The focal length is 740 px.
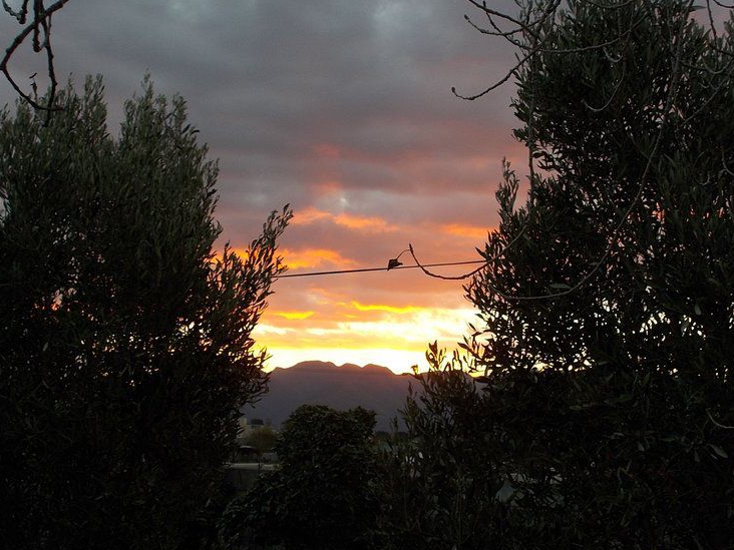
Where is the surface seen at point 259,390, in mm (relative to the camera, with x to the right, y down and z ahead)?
(-1957, 2094, 13381)

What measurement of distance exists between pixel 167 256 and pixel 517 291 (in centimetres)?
588

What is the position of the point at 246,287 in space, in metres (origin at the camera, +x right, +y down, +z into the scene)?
(-2.18, 0.22, 13.31)

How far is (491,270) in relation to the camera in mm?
12507

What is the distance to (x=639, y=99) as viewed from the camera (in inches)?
485

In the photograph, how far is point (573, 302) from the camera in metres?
11.7

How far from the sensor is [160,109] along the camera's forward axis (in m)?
14.8

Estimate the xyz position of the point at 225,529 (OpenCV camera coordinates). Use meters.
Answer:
(-4.26, 7.64, 22.05)

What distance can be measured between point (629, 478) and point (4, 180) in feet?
36.8

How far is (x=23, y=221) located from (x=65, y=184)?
96cm

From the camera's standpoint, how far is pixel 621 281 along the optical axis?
464 inches

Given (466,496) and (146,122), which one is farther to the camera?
(146,122)

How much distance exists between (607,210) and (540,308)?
85.1 inches

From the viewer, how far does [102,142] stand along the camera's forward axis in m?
13.8

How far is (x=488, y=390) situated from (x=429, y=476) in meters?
1.74

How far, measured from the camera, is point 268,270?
44.5 ft

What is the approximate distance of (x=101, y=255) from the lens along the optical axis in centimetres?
1265

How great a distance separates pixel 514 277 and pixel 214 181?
5961 mm

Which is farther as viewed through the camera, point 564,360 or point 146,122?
point 146,122

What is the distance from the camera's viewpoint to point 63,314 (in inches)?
487

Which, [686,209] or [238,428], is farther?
[238,428]
